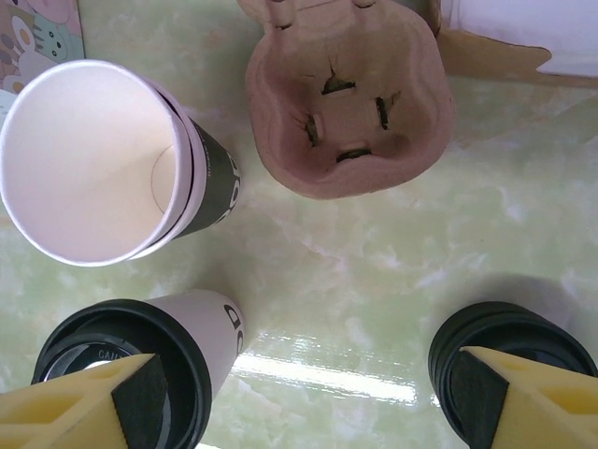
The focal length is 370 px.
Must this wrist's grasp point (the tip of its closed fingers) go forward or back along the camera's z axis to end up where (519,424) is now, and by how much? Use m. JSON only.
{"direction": "back", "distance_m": 0.027}

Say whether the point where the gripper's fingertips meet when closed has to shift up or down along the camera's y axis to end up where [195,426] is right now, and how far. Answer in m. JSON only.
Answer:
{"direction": "down", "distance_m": 0.056}

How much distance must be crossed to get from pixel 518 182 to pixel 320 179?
0.478ft

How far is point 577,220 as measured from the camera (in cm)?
24.1

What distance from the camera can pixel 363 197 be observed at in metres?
0.262

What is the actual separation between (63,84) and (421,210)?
0.219 metres

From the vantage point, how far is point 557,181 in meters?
0.243

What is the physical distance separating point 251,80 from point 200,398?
16.7 cm

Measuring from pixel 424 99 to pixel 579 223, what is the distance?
0.482 ft

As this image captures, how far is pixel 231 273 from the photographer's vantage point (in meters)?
0.278

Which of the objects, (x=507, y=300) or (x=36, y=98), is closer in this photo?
(x=36, y=98)

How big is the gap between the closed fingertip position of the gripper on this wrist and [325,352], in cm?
18.5

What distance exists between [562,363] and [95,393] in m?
0.228

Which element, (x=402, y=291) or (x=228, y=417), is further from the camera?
(x=228, y=417)

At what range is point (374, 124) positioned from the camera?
0.232 m

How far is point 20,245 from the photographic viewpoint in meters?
0.304

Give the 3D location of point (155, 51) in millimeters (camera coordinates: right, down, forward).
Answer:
(-114, -135, 282)

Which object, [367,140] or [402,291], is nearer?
[367,140]

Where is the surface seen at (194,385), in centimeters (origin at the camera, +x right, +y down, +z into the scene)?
(-4.9, 7.4, 16.7)

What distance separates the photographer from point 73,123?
17.6 cm

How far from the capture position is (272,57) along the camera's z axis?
210 mm

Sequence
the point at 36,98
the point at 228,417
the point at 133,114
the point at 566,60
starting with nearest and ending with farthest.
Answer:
the point at 36,98 → the point at 133,114 → the point at 566,60 → the point at 228,417

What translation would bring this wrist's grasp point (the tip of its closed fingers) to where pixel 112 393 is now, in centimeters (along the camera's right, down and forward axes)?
(-3.9, -0.3, -2.2)

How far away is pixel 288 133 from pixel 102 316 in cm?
13.5

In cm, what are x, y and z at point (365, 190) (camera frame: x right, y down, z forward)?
(3.4, -1.8, 19.1)

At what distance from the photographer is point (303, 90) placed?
23.7 cm

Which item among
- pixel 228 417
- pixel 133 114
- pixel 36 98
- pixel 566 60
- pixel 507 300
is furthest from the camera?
pixel 228 417
